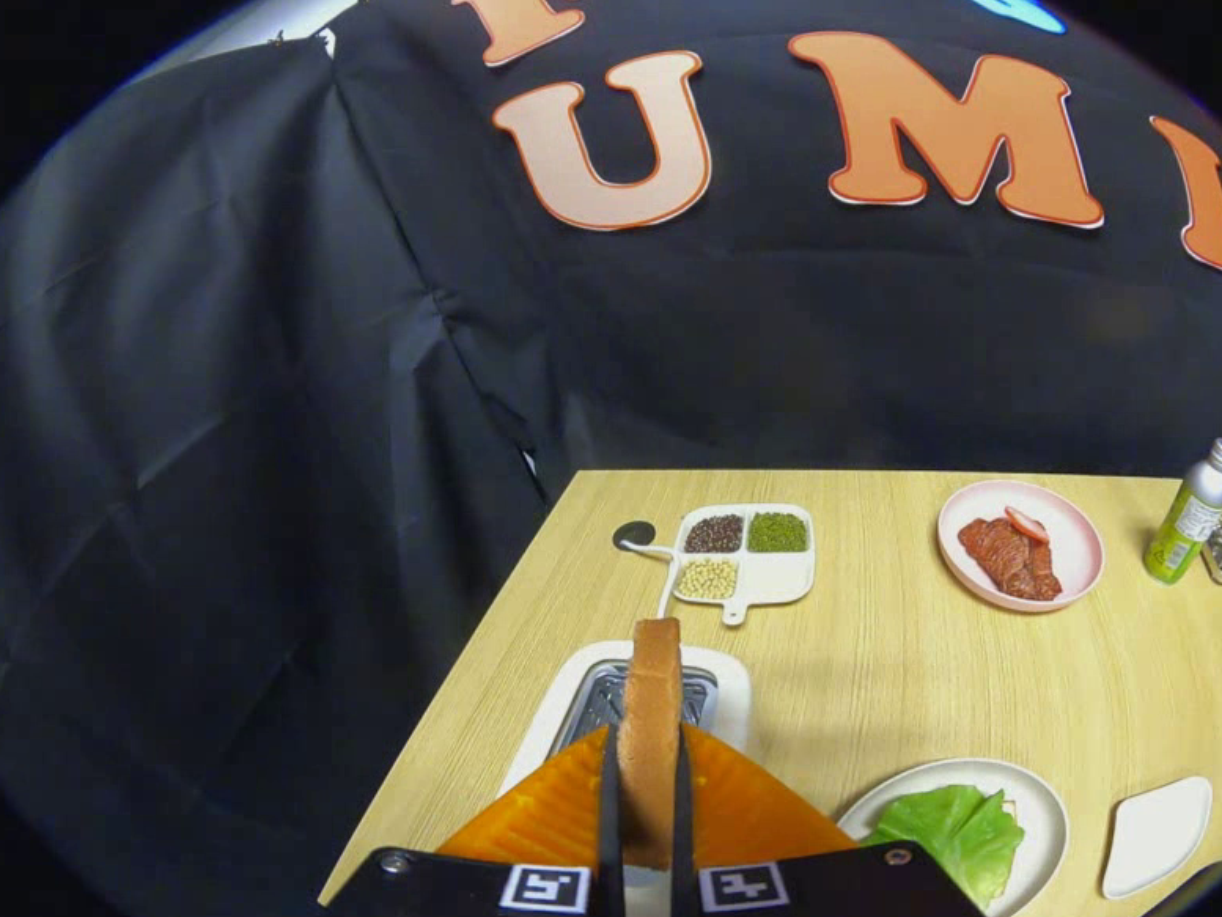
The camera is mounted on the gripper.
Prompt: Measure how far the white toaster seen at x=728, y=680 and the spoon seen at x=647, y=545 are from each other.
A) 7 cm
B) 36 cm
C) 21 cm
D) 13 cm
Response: B)

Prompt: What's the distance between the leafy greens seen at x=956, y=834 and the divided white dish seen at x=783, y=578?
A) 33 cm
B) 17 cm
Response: A)

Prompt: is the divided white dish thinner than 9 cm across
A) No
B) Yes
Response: A)

